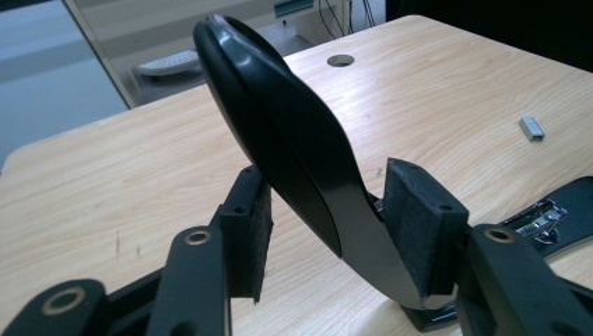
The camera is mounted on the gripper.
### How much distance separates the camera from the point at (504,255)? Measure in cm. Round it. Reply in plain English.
Close to 6 cm.

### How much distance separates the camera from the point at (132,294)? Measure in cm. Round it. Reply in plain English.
Close to 6 cm.

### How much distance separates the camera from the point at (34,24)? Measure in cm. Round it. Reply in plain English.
Close to 105 cm.

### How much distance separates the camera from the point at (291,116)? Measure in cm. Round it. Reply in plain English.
Close to 7 cm.

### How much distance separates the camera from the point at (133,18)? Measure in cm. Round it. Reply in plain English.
Close to 124 cm.

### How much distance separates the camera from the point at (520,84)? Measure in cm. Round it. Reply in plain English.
Close to 43 cm.

